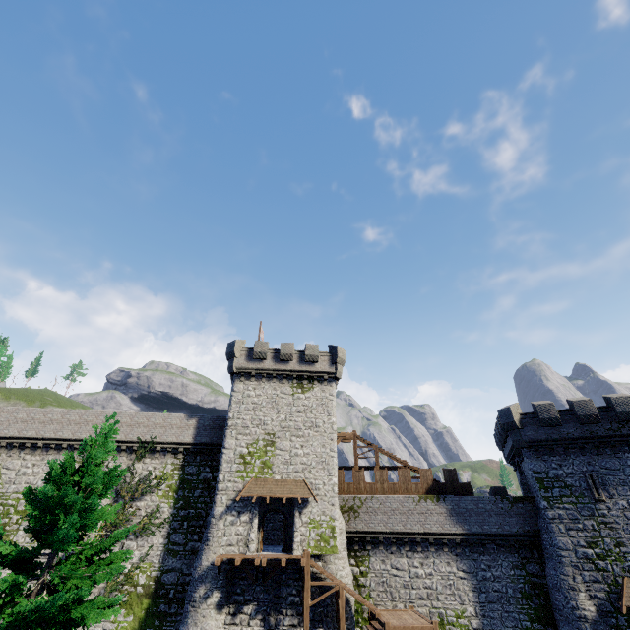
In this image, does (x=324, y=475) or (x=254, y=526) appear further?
(x=324, y=475)

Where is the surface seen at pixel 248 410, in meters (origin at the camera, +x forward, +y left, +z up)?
(28.56, 6.02, -8.70)

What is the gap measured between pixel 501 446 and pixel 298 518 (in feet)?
73.8

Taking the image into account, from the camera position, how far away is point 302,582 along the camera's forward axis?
22391 mm

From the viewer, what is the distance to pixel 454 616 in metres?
23.0

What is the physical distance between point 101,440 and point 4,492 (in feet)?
81.4

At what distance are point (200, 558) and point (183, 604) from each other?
14.4 ft

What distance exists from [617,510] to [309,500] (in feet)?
72.0

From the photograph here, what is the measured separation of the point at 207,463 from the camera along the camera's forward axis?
2862cm

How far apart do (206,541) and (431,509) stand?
59.0ft

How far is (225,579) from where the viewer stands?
22.4m

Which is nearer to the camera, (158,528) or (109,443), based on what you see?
(109,443)

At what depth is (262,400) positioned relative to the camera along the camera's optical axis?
1151 inches

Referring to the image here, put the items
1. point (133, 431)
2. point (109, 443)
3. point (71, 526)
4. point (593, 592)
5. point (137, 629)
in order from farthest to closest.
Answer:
point (133, 431)
point (137, 629)
point (593, 592)
point (109, 443)
point (71, 526)

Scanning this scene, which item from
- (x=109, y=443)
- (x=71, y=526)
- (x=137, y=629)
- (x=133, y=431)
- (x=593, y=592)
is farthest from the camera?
(x=133, y=431)

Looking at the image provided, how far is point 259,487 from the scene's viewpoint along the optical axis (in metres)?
25.1

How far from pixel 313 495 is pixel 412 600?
10.5 meters

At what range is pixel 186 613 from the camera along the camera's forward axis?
21031mm

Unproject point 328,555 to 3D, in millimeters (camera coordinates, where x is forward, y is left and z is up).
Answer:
(23656, -998, -18075)

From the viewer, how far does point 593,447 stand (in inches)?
955

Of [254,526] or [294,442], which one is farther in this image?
[294,442]

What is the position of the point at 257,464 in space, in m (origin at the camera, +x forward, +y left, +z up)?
(26.33, 4.81, -12.46)

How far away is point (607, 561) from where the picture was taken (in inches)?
831
